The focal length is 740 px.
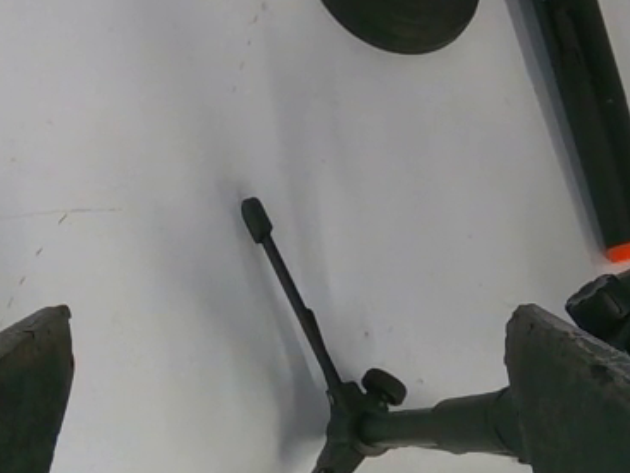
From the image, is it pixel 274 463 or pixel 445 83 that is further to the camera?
pixel 445 83

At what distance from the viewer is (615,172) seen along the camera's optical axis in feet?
1.431

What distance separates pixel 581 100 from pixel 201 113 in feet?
0.751

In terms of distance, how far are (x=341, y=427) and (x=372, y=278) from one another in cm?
9.0

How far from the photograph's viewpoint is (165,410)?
1.126 feet

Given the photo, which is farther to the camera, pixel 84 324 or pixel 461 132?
pixel 461 132

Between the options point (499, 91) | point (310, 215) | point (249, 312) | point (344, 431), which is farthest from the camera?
point (499, 91)

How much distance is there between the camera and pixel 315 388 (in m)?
0.370

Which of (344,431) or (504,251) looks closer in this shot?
(344,431)

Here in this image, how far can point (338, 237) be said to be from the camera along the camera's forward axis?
395 millimetres

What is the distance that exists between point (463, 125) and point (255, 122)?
0.128 metres

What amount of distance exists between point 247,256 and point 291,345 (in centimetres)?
5.0

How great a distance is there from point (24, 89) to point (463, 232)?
0.247m

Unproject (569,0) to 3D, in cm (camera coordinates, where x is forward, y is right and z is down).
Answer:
(44.9, 15.4, -14.3)

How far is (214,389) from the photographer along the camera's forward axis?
0.353 m

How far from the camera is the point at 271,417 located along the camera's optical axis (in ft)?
1.176

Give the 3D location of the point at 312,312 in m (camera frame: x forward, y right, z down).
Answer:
(0.380, -0.002, 0.039)

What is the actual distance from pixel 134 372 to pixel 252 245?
0.086 metres

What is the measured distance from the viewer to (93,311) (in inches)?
13.54

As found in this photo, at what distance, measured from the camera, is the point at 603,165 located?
0.439m

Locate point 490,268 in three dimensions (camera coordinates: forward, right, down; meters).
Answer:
(0.422, 0.099, 0.018)

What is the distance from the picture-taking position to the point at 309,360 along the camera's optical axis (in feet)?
1.221

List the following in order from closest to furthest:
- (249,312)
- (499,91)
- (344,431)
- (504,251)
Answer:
(344,431)
(249,312)
(504,251)
(499,91)
